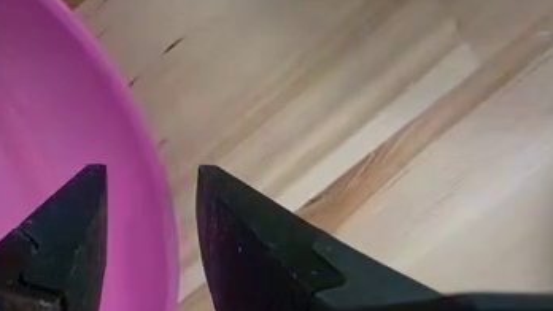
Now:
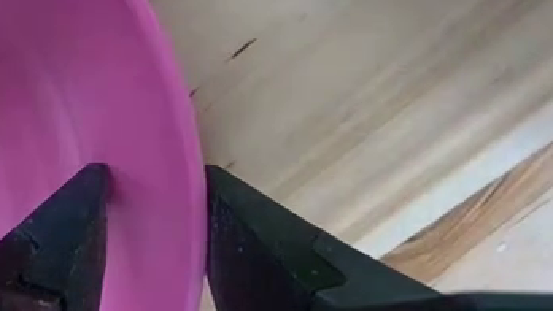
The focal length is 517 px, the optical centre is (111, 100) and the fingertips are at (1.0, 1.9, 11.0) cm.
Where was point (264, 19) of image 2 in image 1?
[188, 22]
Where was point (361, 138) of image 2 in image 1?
[266, 119]
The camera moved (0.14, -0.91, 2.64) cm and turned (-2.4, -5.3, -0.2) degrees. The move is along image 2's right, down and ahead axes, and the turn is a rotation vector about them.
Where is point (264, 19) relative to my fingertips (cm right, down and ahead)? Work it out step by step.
In image 1: (188, 22)
Lens distortion: small
Without the rotation = (188, 22) rotated by (2.4, 5.3, 0.2) degrees = (239, -2)
Disparity in x = 239 - 264 = -25 px
Pixels from centre = 239 - 111 = 128 px
Depth = (focal length * move right - pixels from centre * move ahead) / disparity = (517 * 0.14 - 128 * 2.64) / (-25) = (72.38 - 337.92) / (-25) = -265.54 / (-25) = 10.6 cm
Right of the camera = (x - centre x) * depth / focal length = (264 - 111) * 10.6 / 517 = 3.1 cm
Down from the camera = (y - centre y) * depth / focal length = (19 - 100) * 10.6 / 517 = -1.7 cm
Offset = (right, down, depth) - fingertips = (3.1, -1.7, 10.6) - (1.0, 1.9, 11.0) = (2.1, -3.6, -0.4) cm
Between the fingers? no
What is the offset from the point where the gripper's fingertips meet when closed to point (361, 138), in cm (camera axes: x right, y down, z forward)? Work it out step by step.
In image 1: (266, 119)
Lens distortion: small
Without the rotation = (266, 119) rotated by (2.4, 5.3, 0.2) degrees = (320, 98)
Disparity in x = 320 - 361 = -41 px
Pixels from centre = 320 - 111 = 209 px
Depth = (focal length * move right - pixels from centre * move ahead) / disparity = (517 * 0.14 - 209 * 2.64) / (-41) = (72.38 - 551.76) / (-41) = -479.38 / (-41) = 11.7 cm
Right of the camera = (x - centre x) * depth / focal length = (361 - 111) * 11.7 / 517 = 5.7 cm
Down from the camera = (y - centre y) * depth / focal length = (138 - 100) * 11.7 / 517 = 0.9 cm
Offset = (right, down, depth) - fingertips = (5.7, 0.9, 11.7) - (1.0, 1.9, 11.0) = (4.7, -1.0, 0.7) cm
Between the fingers? maybe
